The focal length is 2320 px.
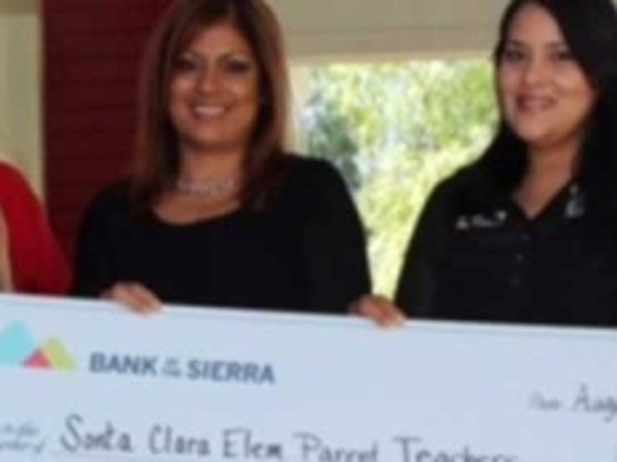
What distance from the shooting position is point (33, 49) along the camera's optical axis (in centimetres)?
1036

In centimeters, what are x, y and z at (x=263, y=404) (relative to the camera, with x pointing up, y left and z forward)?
(-26, 7, 342)

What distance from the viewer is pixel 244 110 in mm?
3533

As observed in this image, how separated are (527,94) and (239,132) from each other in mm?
496

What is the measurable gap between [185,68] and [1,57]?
272 inches

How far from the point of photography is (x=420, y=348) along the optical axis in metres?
3.35

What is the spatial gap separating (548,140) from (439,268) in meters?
0.26

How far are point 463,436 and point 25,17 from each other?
7.26m

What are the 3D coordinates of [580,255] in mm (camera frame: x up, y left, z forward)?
(-33, -379, 3226)

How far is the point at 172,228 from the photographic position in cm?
353

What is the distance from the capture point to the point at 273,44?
11.7 ft

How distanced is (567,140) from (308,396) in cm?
54

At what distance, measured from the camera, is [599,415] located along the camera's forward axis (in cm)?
333

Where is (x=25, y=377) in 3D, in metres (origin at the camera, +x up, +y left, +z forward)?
(-0.22, 0.41, 3.42)

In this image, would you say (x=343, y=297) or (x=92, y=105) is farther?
(x=92, y=105)

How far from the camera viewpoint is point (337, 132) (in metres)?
20.7

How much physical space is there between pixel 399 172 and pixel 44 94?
424 inches

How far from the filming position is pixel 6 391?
3.41m

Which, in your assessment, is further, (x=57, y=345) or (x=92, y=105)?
(x=92, y=105)

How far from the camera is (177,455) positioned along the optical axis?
3421 mm
